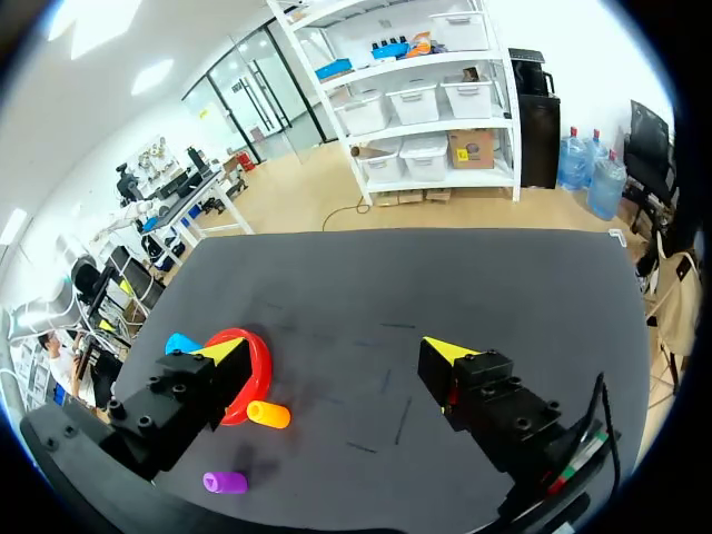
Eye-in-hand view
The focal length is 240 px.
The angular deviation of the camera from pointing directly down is 46°.
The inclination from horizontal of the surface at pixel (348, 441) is 0°.
